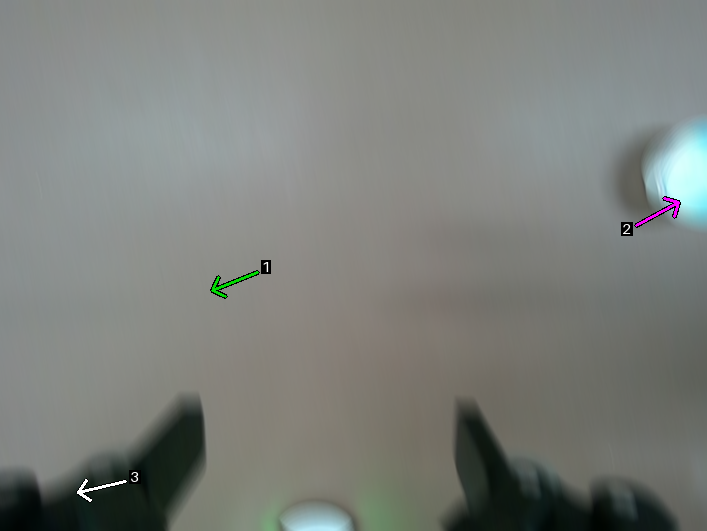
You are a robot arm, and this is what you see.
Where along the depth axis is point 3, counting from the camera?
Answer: 4 in
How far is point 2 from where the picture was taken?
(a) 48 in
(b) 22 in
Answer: (b) 22 in
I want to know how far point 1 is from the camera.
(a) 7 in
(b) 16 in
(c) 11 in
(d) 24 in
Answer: (d) 24 in
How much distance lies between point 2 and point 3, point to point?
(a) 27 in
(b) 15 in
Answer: (a) 27 in
